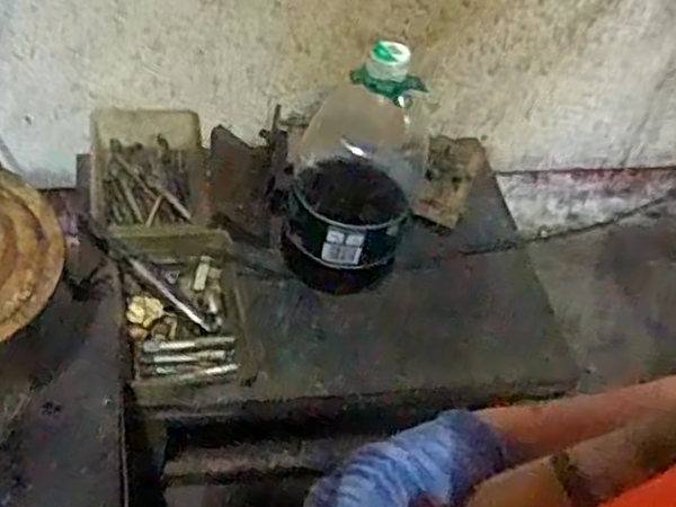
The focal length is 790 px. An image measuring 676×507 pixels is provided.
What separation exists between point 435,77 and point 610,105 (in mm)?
405

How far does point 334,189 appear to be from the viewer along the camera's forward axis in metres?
1.109

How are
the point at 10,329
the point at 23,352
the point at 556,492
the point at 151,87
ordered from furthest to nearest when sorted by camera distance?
the point at 151,87, the point at 23,352, the point at 10,329, the point at 556,492

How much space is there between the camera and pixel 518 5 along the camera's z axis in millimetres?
1448

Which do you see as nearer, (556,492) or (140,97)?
(556,492)

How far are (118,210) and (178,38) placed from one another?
1.115ft

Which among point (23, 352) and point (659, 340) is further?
point (659, 340)

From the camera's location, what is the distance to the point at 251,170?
1.289 metres

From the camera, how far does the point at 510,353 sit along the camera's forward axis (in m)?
1.278

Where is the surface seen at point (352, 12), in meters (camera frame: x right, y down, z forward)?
(0.011, -0.399, 1.385)

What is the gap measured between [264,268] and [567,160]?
903mm

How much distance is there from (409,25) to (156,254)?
0.628 metres

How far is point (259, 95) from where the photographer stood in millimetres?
1457

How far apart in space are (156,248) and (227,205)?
0.509ft

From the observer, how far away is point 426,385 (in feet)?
3.946

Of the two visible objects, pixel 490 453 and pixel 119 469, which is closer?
pixel 490 453

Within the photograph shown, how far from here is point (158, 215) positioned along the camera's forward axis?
1152 mm

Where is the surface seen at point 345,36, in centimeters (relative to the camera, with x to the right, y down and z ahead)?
(0.1, -37.0, 141.9)

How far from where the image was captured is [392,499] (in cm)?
36.9

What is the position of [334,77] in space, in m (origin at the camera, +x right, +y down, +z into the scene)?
(-0.019, -0.316, 1.480)

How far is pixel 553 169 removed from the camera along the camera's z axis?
1.846 m

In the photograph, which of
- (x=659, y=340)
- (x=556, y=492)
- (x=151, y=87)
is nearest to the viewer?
(x=556, y=492)

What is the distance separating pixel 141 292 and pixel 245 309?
0.493 ft
